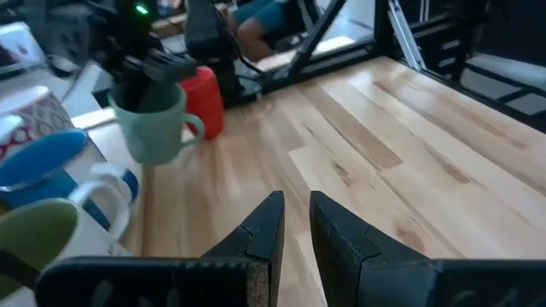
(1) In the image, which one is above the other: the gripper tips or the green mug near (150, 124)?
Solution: The green mug near (150, 124)
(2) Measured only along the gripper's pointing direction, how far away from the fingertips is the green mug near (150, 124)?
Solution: Roughly 23.5 cm
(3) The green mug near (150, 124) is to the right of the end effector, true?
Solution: No
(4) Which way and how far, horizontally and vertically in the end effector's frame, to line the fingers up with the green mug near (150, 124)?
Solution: Left by 16.4 cm; down by 2.4 cm
